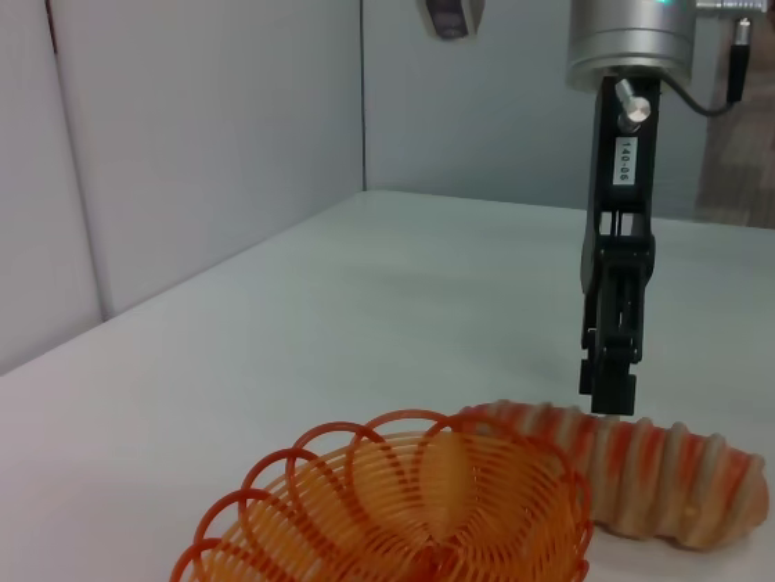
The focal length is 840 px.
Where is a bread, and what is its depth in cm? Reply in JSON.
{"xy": [651, 467], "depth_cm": 36.1}
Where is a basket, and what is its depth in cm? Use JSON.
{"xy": [389, 556], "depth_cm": 33.9}
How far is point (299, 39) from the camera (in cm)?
74.0
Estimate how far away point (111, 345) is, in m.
0.547
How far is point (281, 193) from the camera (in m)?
0.754
